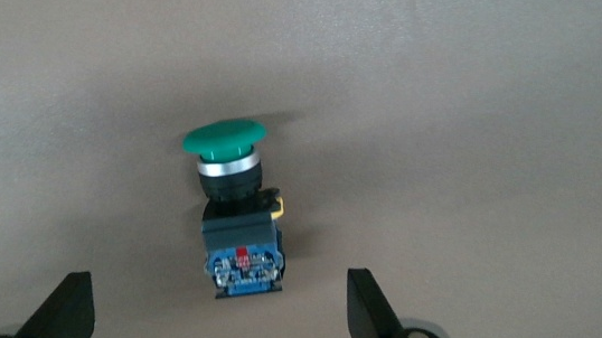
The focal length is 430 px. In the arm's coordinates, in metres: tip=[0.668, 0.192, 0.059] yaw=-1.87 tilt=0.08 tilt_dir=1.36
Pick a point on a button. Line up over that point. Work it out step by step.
Button: pixel (235, 208)
Going straight down, the gripper lands at: (229, 246)
Offset right in the image ~ 0.003 m
Offset up in the image ~ 0.015 m
Image right, in the arm's axes = (cos(yaw), sin(yaw)) = (cos(-1.87), sin(-1.87)) = (-0.295, -0.956)
Image up, in the arm's axes = (-sin(yaw), cos(yaw)) = (0.956, -0.295)
Move = offset right * image right + offset up * image up = 0.003 * (-0.295, -0.956) + 0.015 * (0.956, -0.295) = (0.013, -0.007) m
Goal = tip + move = (0.668, 0.192) + (0.013, -0.007) = (0.681, 0.185) m
Length of the move = sqrt(0.013**2 + (-0.007)**2) = 0.015 m
Lined up already (within 0.02 m)? 0.015 < 0.02, so yes
